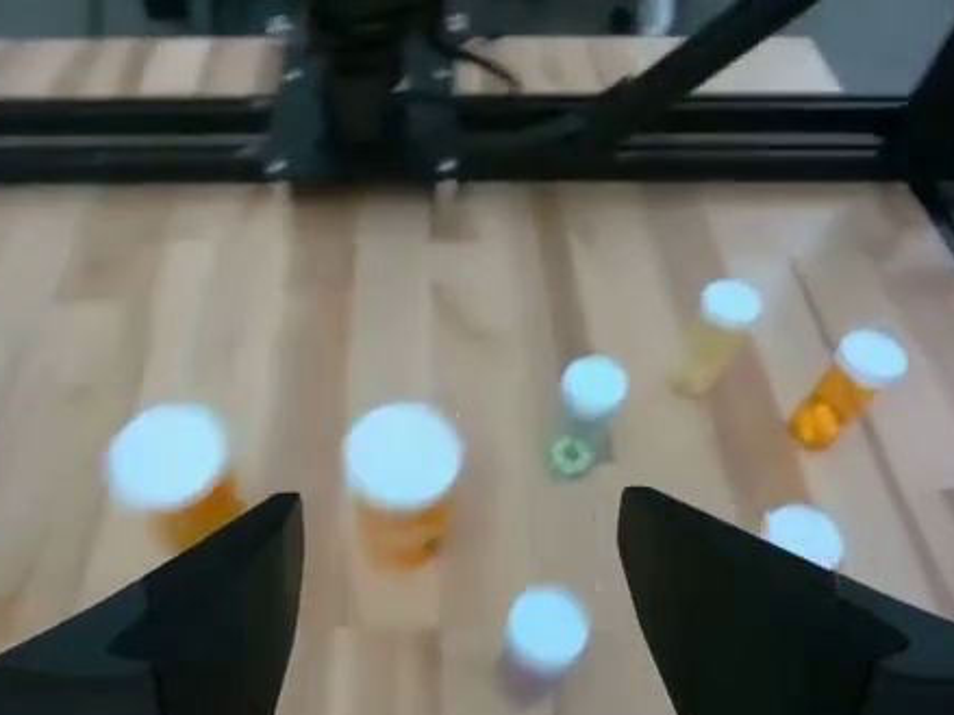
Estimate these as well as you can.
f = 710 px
1. If you index the photo as a matrix with rows counted from the top, does the white cap located at (403, 446) sit in an earlier row than the small white-capped bottle located at (731, 303)?
No.
2. If a crop box centered on the white cap located at (403, 446) were slid until it was centered on the small white-capped bottle located at (731, 303), would it slide left or right?
Right.
3. If you nudge a selection box from the small white-capped bottle located at (731, 303) to the white cap located at (403, 446) on this image using arrow keys, do you press left or right?
Left.
